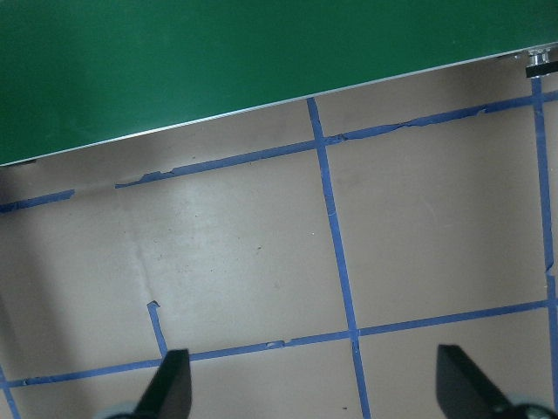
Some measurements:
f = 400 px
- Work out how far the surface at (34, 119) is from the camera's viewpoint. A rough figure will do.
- approx. 40 cm
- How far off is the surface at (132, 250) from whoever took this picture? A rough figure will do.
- approx. 51 cm
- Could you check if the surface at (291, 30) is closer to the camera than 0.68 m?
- yes
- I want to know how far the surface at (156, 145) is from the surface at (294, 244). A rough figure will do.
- approx. 20 cm
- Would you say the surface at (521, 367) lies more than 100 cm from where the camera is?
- no
